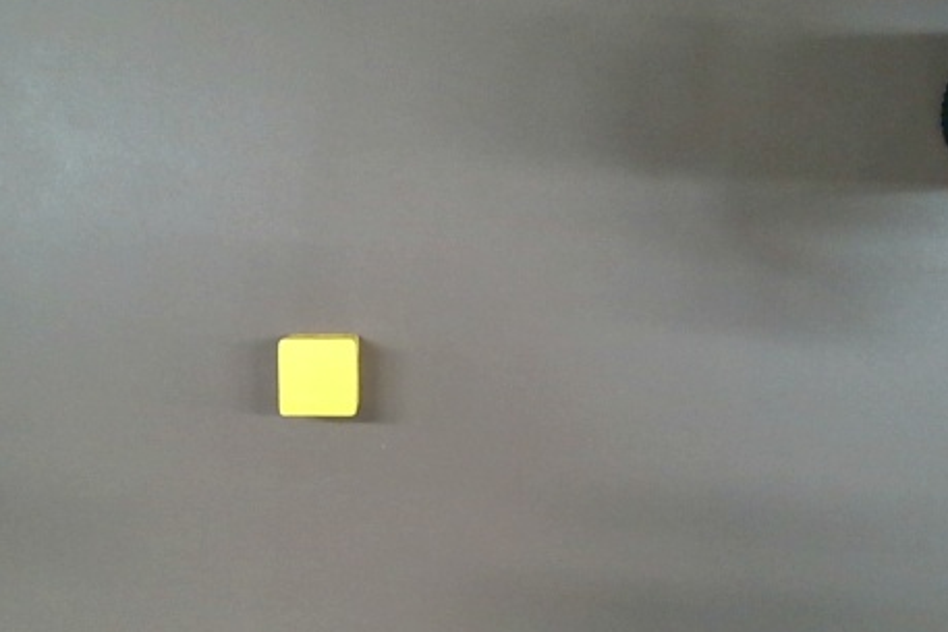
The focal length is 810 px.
Find the true width of the block seen at (x=318, y=363). Answer in a sentence.
It's about 5.0 centimetres across.
What's the distance from my viewpoint to the block seen at (x=318, y=363)? Tell me briefly.
50.5 centimetres or so.
